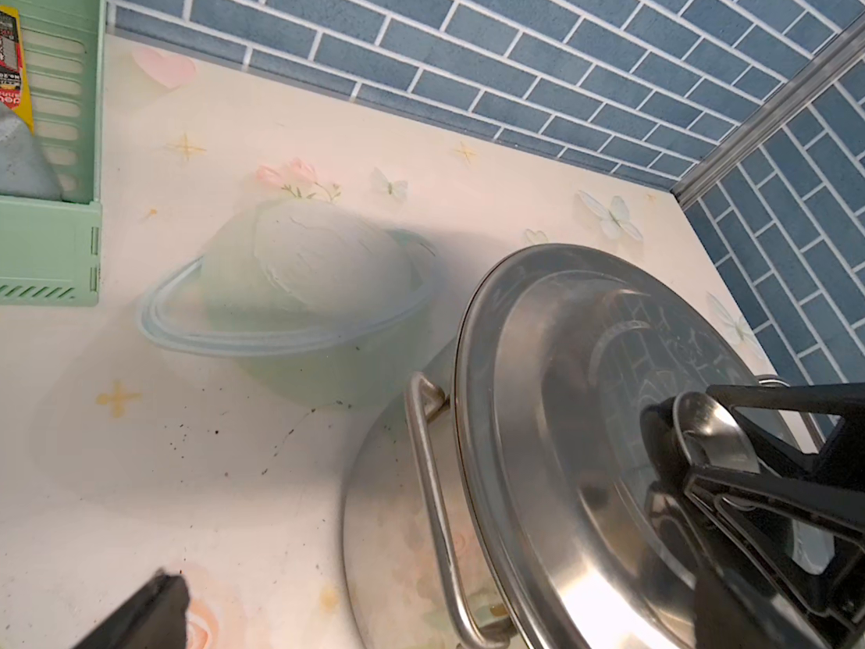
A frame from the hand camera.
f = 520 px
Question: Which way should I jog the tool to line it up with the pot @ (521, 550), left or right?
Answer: Right!

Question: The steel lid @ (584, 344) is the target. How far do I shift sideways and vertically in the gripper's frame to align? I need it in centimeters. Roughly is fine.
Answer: Move 7 centimeters to the right and 5 centimeters down.

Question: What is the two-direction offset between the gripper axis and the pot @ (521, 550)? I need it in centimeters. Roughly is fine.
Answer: In the gripper's frame, pointing the fingers straight at the pot @ (521, 550) calls for a shift of 3 centimeters to the right and 8 centimeters down.

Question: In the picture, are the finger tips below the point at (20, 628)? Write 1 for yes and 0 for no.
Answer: 0.

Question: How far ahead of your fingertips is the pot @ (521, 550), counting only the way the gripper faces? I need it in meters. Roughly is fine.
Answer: 0.07 meters or so.

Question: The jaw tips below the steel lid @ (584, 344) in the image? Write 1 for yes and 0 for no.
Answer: 1.

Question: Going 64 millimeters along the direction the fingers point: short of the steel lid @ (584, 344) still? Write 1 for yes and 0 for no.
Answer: 1

